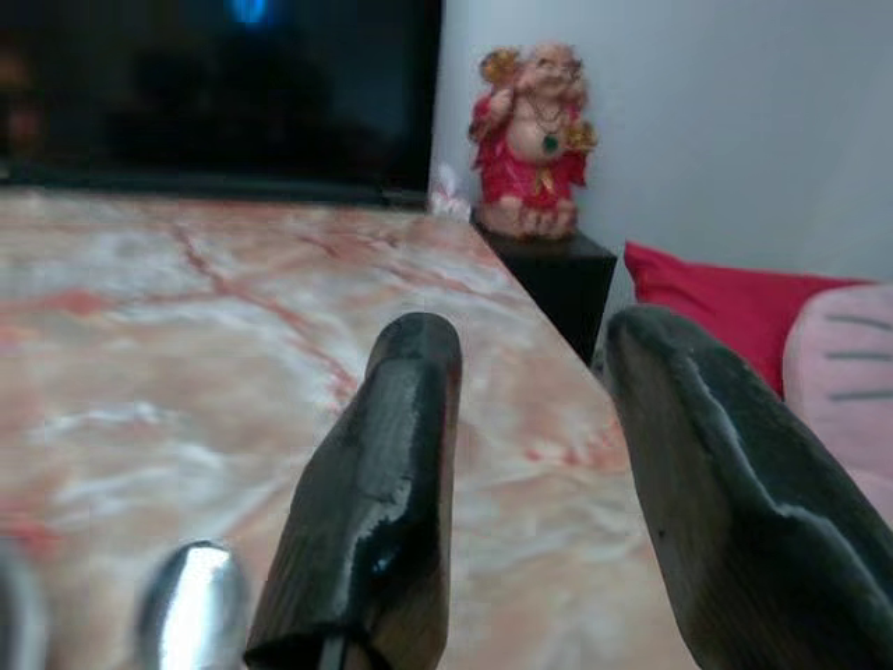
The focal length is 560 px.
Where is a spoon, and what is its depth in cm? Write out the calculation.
Pixel: (190, 602)
Opposite edges: (143, 605), (246, 605)
Span in pixels = 246 − 143 = 103 px
Real span ≈ 3.6 cm
Distance from the camera = focal length × real span / span in pixels = 560 × 3.6 / 103 = 19.6 cm
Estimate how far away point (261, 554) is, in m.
0.251
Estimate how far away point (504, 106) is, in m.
1.274
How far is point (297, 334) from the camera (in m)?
0.448
